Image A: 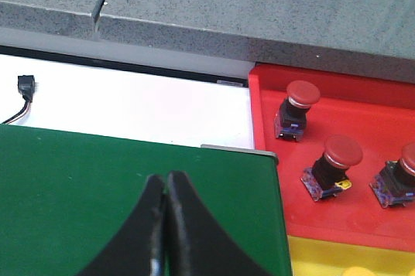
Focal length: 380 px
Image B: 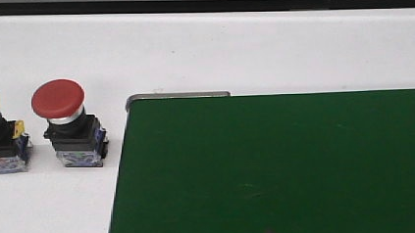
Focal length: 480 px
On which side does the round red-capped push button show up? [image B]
left
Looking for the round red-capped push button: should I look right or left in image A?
right
